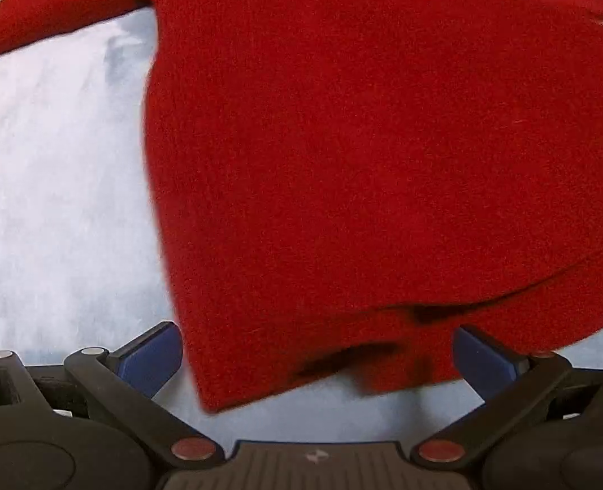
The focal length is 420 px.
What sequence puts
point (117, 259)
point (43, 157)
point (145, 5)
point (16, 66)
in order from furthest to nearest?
1. point (145, 5)
2. point (16, 66)
3. point (43, 157)
4. point (117, 259)

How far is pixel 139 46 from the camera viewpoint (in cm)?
28.6

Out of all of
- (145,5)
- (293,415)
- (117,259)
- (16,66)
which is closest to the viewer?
(293,415)

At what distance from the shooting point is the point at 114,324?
0.581 ft

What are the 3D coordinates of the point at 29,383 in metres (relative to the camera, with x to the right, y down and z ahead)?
(-0.060, 0.031, 0.074)

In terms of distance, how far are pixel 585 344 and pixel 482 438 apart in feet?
0.57

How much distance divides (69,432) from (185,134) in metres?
0.18

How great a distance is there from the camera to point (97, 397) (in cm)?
7.5

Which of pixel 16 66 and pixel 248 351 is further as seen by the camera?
pixel 16 66

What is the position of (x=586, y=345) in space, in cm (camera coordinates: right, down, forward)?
(15.4, 5.7, 18.5)

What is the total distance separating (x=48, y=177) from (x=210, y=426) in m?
0.17

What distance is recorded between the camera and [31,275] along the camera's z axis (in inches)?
7.34

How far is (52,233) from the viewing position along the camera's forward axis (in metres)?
0.20

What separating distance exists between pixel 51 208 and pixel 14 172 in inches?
2.01

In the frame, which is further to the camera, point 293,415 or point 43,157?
point 43,157

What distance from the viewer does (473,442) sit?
6.2 centimetres

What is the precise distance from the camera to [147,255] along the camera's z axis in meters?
0.20

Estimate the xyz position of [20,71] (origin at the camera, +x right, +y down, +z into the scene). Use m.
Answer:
(-0.242, -0.142, 0.273)

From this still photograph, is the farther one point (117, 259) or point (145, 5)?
point (145, 5)

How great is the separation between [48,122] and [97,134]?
0.05m

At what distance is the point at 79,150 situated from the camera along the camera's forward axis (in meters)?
0.23

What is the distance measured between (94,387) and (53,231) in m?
0.16

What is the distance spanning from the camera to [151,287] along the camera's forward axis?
0.19 metres
